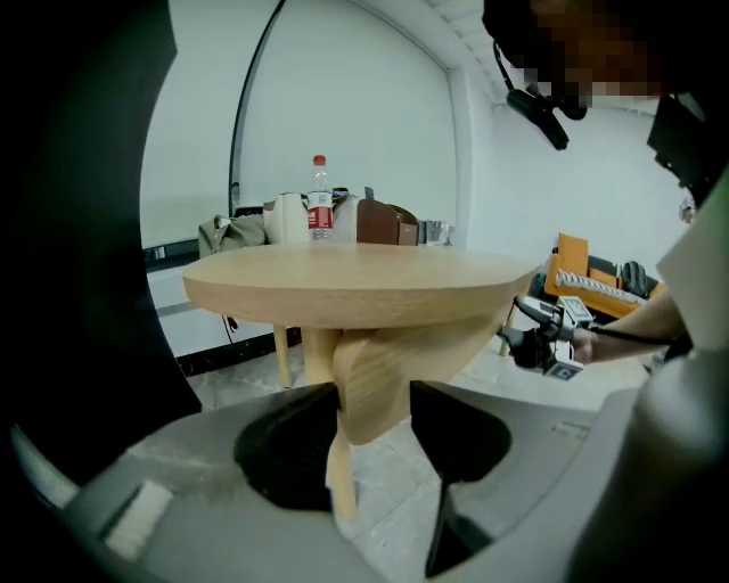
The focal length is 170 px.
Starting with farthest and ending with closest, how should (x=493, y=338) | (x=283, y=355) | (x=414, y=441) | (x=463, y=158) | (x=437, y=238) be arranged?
(x=463, y=158) > (x=493, y=338) > (x=437, y=238) > (x=283, y=355) > (x=414, y=441)

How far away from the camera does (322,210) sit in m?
0.37

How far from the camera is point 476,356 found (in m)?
0.68

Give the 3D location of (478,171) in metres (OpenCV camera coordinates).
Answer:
(1.104, -1.243, 1.320)

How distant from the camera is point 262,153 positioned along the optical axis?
583 mm

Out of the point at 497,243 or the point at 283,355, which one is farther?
the point at 497,243

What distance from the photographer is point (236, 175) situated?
56.2 cm

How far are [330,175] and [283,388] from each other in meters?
1.02

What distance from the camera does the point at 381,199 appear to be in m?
1.02

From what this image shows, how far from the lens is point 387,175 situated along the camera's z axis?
98.9 centimetres

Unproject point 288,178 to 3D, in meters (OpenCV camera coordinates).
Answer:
(-0.396, -0.576, 0.701)

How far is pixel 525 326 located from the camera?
927mm

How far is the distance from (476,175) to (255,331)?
2.12 m

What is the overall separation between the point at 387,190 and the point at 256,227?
0.85m

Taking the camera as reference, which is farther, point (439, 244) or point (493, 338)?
point (493, 338)

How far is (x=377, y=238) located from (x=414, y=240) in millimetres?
98

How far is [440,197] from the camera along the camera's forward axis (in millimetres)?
1309
